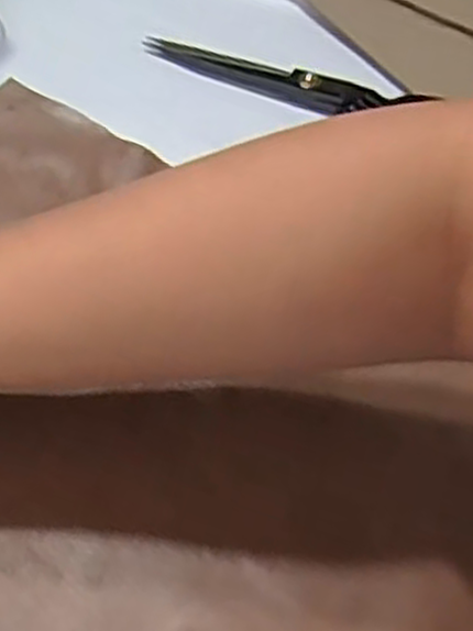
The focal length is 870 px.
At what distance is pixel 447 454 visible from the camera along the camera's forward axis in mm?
436

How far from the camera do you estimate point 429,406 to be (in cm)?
44.8

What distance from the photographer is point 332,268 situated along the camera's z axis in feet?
1.016

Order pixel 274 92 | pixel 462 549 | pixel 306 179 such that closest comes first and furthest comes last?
pixel 306 179 → pixel 462 549 → pixel 274 92

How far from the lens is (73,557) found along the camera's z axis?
375 millimetres

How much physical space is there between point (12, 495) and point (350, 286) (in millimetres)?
184

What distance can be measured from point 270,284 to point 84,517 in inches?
5.95

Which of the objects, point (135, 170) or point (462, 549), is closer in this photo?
point (462, 549)

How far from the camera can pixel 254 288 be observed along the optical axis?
1.031 ft

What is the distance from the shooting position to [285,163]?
317mm

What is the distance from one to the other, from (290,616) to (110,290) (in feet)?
0.517

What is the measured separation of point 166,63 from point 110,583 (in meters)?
0.368

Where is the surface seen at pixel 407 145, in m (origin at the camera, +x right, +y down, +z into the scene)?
(0.059, -0.060, 0.310)

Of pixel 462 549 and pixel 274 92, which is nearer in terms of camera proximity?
pixel 462 549

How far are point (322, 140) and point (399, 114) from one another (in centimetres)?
2.9

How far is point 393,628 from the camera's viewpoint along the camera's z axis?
37.6 cm

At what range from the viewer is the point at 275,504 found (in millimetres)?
410

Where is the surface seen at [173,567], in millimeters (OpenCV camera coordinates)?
(-28, 107, 379)

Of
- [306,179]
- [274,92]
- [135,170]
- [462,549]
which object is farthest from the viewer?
[274,92]

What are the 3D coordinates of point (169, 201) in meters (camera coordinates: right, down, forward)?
(-0.025, -0.042, 0.318)

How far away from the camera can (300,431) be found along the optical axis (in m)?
0.428

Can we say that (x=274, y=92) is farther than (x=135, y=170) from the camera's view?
Yes

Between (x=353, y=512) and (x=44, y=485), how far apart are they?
141 mm
